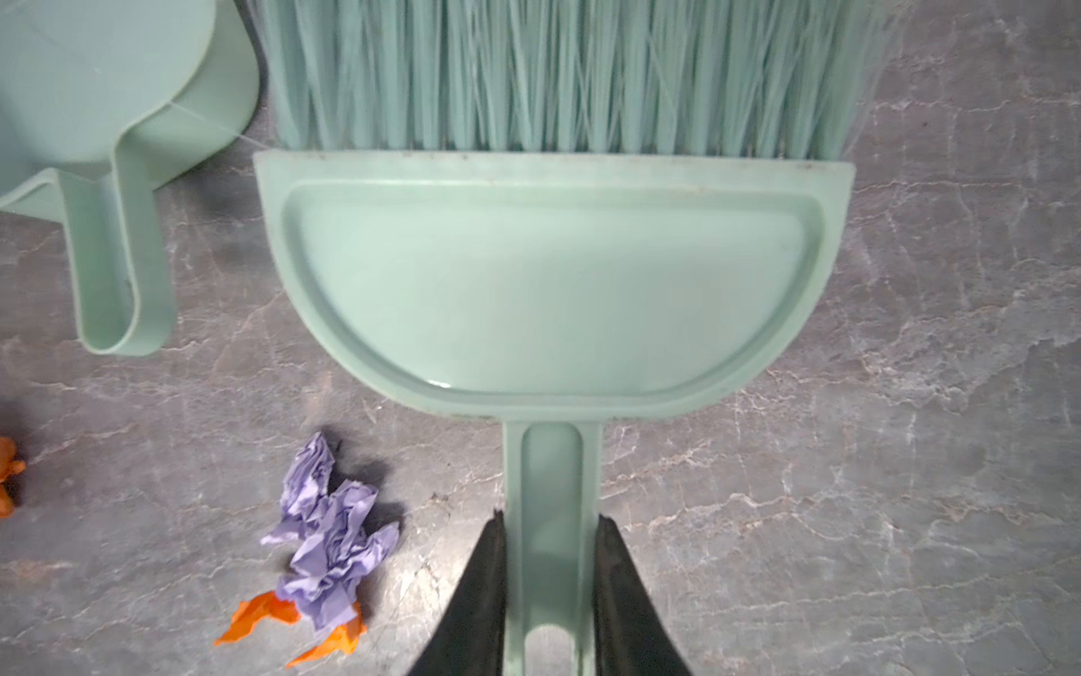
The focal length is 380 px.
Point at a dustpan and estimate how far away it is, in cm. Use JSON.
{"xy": [553, 294], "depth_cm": 8.2}
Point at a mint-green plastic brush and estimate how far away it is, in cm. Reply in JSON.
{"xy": [557, 184], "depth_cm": 7.8}
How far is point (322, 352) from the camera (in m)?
0.17
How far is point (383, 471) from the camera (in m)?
0.17
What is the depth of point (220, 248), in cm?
17.8
